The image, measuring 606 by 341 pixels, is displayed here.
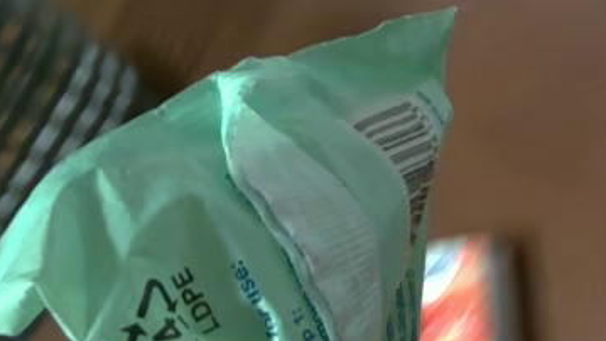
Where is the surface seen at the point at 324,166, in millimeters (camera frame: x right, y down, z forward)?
(3, 0, 77)

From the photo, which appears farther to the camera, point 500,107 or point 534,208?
point 500,107

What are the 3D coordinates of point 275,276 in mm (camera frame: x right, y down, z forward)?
(-3, 13, 66)

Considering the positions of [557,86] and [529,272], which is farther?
[557,86]

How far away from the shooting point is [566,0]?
1.009ft

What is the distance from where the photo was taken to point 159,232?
0.066 meters

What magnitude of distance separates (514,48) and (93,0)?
2.284 feet

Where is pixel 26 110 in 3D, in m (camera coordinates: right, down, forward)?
(-0.234, -0.050, 0.458)

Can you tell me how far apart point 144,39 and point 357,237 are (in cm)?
66.2

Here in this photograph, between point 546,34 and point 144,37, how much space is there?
0.507 meters

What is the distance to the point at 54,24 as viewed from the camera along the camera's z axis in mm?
466

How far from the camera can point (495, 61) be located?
12.64 inches

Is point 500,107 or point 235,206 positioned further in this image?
point 500,107

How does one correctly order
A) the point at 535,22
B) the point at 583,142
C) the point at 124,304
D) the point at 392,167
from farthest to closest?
1. the point at 535,22
2. the point at 583,142
3. the point at 392,167
4. the point at 124,304

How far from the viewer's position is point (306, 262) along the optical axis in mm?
67

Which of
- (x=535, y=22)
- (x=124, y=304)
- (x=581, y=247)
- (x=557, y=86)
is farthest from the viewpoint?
(x=535, y=22)

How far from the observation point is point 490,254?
0.254 metres

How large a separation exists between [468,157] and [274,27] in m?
0.252

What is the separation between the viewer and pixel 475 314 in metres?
0.233

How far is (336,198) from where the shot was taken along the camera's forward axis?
2.92 inches

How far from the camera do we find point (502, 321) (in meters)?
0.238

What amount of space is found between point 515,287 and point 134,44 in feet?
1.916

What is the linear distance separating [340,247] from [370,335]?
12mm
